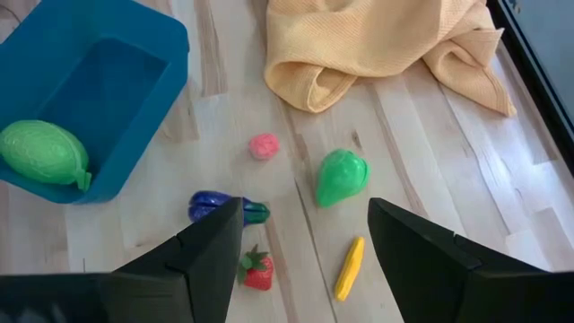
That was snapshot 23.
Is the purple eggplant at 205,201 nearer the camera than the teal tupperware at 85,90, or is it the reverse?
the purple eggplant
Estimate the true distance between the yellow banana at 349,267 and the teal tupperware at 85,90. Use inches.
12.8 inches
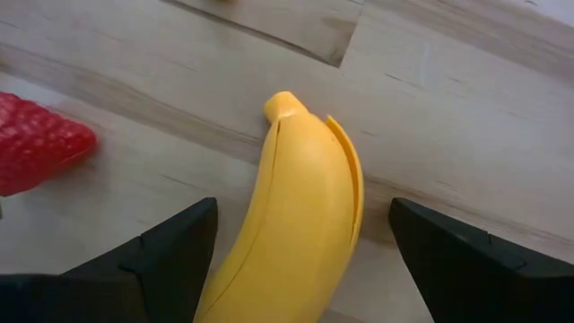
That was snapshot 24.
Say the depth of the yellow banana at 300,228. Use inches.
3.3 inches
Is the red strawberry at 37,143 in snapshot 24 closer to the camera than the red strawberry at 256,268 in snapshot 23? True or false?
true
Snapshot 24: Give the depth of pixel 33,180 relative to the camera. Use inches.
3.6 inches
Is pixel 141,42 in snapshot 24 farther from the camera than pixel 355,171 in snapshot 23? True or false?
false
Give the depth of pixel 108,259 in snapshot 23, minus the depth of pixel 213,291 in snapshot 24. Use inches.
6.7 inches
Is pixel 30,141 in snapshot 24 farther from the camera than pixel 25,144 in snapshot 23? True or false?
false
